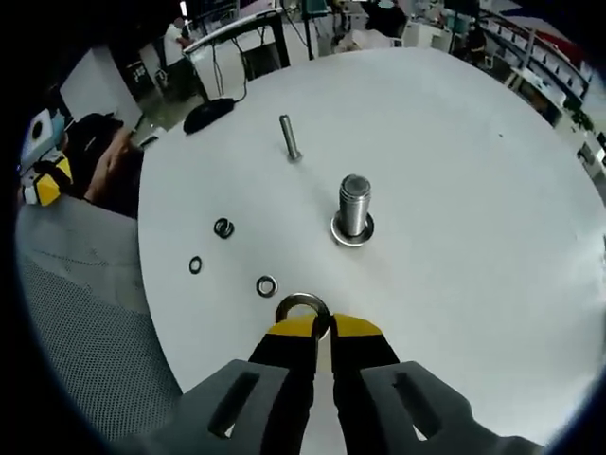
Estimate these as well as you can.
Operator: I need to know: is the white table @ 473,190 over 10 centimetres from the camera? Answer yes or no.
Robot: Yes
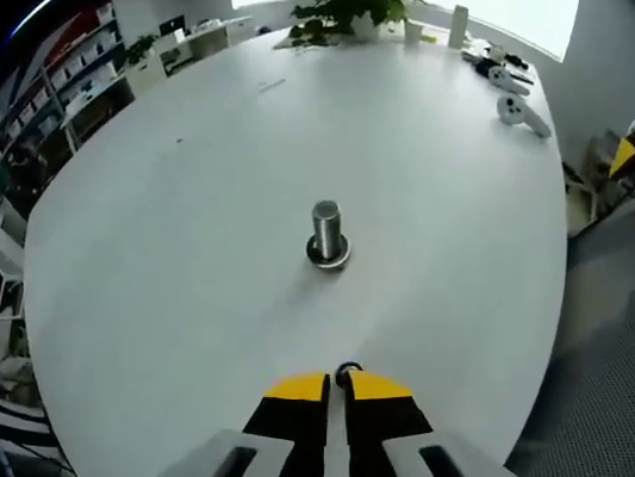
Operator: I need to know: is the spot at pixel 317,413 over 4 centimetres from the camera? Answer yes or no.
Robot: Yes
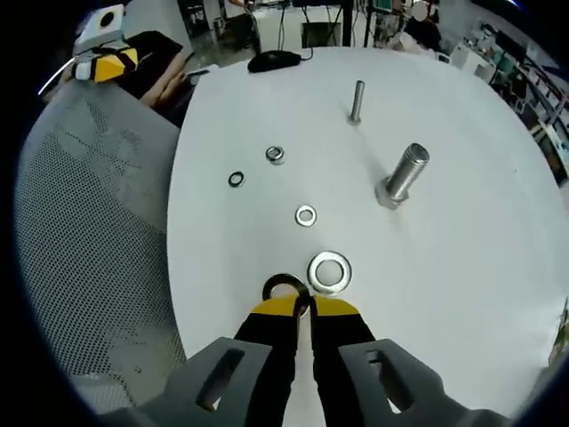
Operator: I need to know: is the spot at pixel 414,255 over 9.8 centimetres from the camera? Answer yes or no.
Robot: Yes
